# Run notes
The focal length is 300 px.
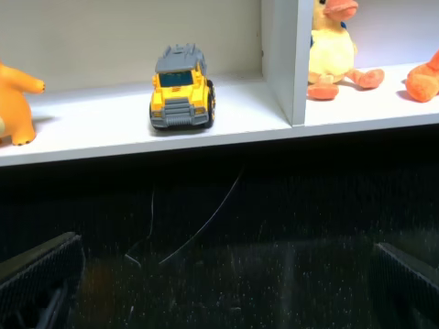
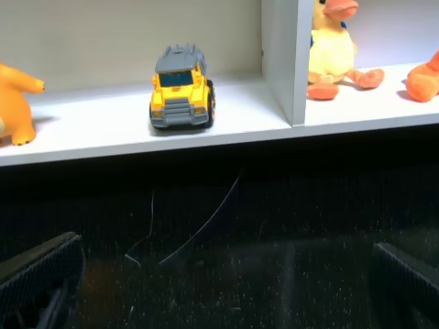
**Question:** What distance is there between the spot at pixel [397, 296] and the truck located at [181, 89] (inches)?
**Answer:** about 9.4 inches

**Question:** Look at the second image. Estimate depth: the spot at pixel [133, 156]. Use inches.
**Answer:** about 17.6 inches

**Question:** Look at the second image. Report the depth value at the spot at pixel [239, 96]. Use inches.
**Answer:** about 14.6 inches

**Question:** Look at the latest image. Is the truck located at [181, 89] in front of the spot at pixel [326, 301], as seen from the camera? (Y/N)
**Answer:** N

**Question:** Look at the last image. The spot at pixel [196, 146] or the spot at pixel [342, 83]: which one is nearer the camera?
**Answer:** the spot at pixel [196, 146]

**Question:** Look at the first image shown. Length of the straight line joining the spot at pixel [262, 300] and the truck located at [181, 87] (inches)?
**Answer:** about 7.9 inches

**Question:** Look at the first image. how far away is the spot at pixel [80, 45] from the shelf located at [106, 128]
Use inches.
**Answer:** about 7.1 inches

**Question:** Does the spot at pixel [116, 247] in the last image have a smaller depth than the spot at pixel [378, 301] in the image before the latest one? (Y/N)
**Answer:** N

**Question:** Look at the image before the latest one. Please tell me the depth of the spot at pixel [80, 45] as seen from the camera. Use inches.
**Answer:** about 16.6 inches

